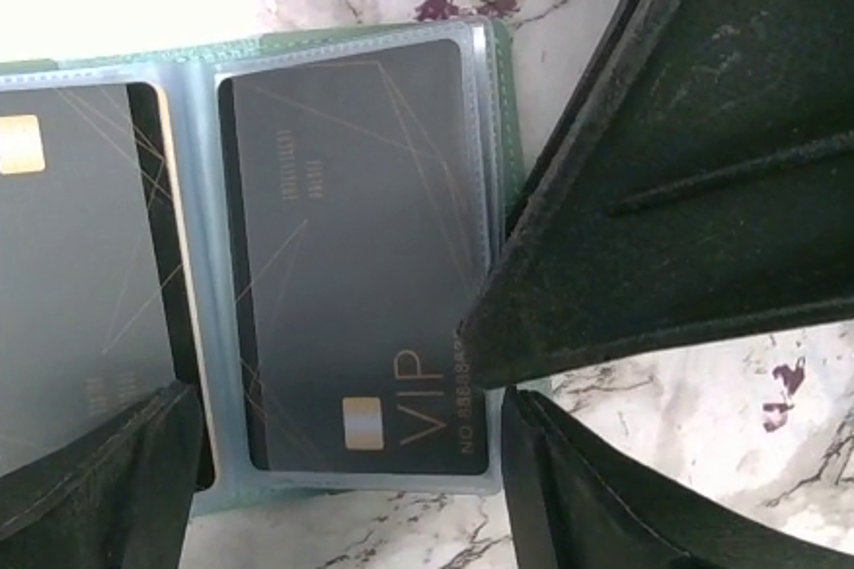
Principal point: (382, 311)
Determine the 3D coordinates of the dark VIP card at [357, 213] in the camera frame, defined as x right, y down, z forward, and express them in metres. (-0.005, -0.020, 0.155)
